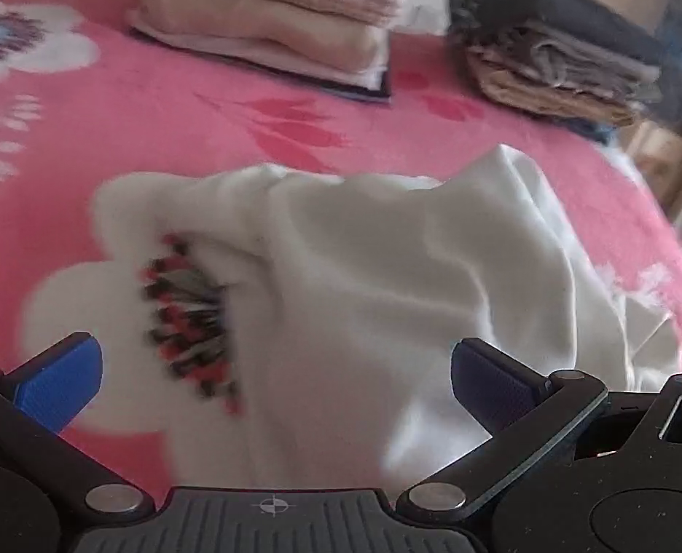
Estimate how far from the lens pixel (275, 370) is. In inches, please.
9.0 inches, roughly.
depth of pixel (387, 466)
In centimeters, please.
Pixel (387, 466) sits about 18.3 centimeters away.
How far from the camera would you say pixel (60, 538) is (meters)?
0.052 meters or so.
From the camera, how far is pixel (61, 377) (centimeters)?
11.1 centimeters from the camera.
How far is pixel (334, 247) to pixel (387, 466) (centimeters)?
Around 10.4 centimeters.
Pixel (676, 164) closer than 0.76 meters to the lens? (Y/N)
N
